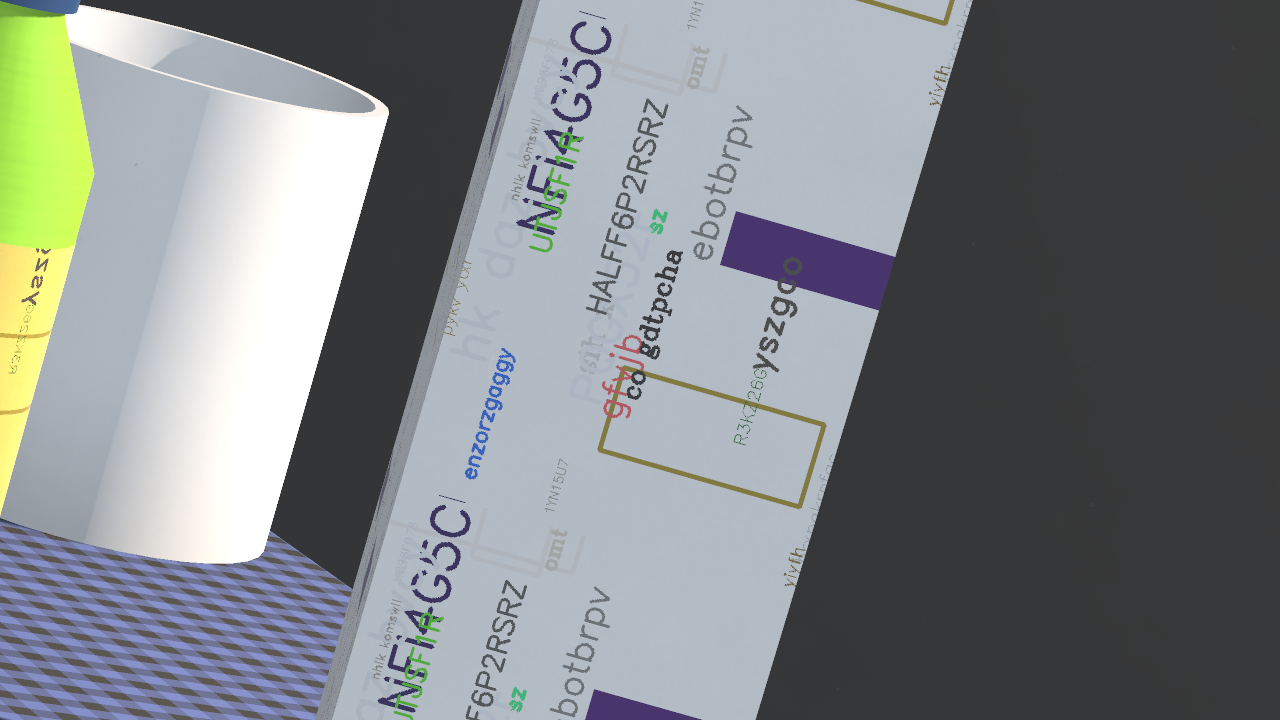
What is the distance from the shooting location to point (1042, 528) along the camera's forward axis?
3.430 metres

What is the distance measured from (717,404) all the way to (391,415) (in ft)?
8.991

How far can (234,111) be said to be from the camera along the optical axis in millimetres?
1167

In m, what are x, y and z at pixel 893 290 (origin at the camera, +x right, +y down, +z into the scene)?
(0.158, -0.043, 3.461)

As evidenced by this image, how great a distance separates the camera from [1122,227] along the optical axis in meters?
3.402

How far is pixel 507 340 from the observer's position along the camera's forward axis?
0.861m

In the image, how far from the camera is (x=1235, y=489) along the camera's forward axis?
3.381m

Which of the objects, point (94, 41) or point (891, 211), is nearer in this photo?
point (891, 211)

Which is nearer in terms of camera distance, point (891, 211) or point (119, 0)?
point (891, 211)

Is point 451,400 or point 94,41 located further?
point 94,41

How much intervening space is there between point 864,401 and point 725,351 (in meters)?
2.613

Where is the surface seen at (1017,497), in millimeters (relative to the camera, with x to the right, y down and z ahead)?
(234, 85, 3435)

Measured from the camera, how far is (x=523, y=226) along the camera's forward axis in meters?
0.858

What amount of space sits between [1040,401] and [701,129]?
258.3 cm

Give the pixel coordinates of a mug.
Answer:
[191,290]

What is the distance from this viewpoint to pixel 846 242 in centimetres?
85.9

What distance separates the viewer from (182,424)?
3.874ft

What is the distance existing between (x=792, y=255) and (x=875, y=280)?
13 millimetres
